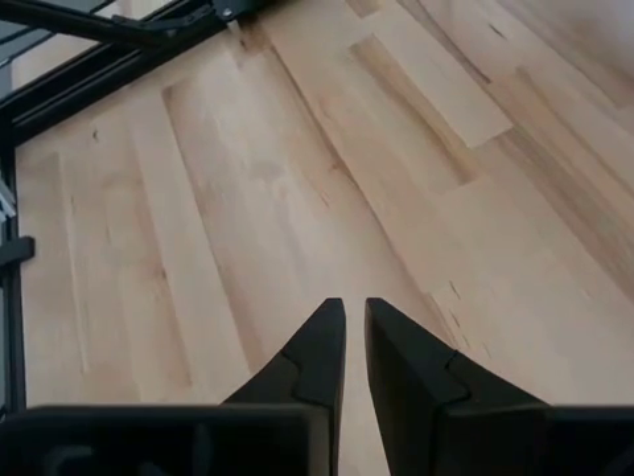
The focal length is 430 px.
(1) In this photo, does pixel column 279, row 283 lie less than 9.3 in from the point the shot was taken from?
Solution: no
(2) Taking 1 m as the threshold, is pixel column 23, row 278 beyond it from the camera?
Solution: no
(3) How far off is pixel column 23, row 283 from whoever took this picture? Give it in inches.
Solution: Close to 16.6 in.
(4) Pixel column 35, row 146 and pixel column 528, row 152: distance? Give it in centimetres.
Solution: I'd say 54.6 cm.
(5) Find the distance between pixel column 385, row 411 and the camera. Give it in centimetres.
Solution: It's about 8.8 cm away.
